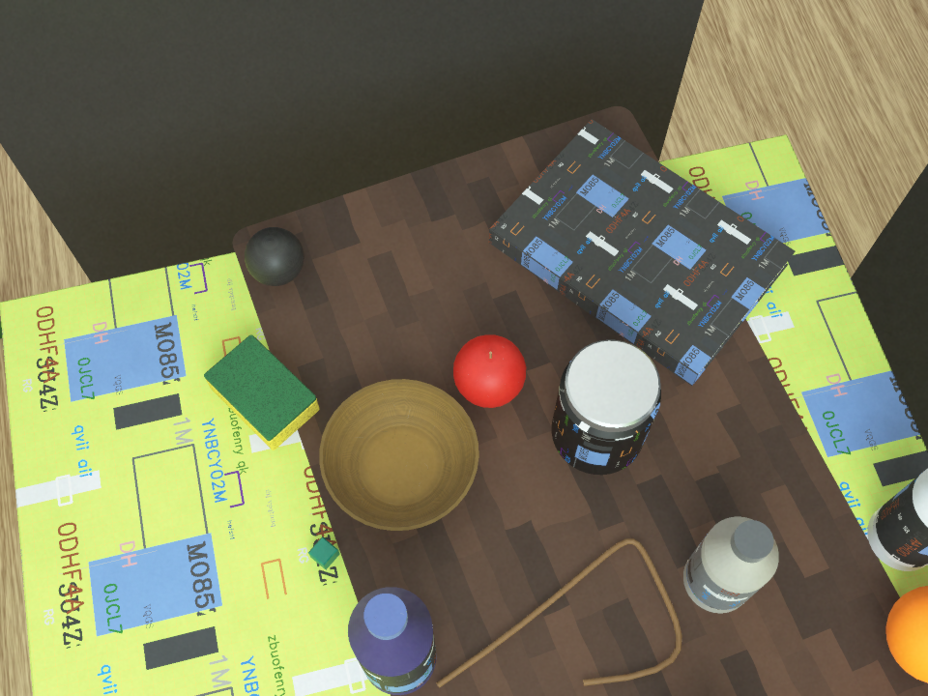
Which is farther from the spot the photo was taken from, the spot at pixel x=368, y=623 or the jar near x=605, y=406?
Options: the jar near x=605, y=406 | the spot at pixel x=368, y=623
the jar near x=605, y=406
How much distance lies between the bowl near x=398, y=454 and the jar near x=605, y=406, point to point?
Options: 32 cm | 14 cm | 48 cm | 21 cm
21 cm
How distant is the spot at pixel x=223, y=678 from the book near x=641, y=249?
Options: 54 cm | 113 cm
54 cm
